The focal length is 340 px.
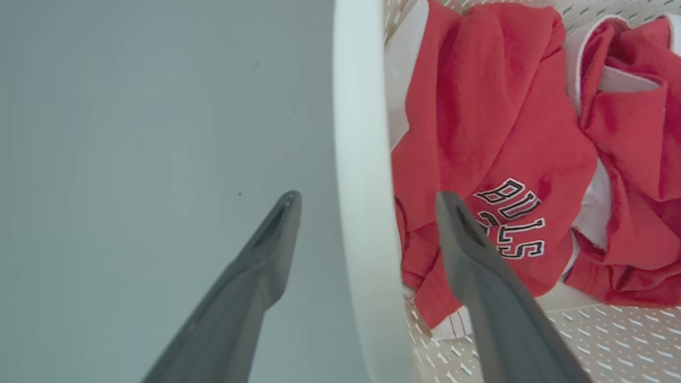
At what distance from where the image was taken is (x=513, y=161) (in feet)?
0.51

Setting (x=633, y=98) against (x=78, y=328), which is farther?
(x=78, y=328)

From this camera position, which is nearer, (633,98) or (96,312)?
(633,98)

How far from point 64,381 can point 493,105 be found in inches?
11.87

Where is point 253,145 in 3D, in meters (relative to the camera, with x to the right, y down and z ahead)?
(-0.059, -0.031, 0.238)

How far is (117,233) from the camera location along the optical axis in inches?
9.01

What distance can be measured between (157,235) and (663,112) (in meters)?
0.29

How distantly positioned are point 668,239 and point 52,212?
36.6cm

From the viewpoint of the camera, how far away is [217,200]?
0.23 metres

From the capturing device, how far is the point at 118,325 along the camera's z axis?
225mm

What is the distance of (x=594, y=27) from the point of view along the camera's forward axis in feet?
0.54

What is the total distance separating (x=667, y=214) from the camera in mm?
167

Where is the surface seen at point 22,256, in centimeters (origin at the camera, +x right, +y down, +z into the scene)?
(-20.3, 4.1, 22.3)

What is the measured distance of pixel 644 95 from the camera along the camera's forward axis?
0.474 ft

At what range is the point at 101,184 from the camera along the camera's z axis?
0.755ft

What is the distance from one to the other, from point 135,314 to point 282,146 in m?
0.14

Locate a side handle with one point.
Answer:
(358, 135)

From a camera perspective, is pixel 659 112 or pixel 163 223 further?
pixel 163 223
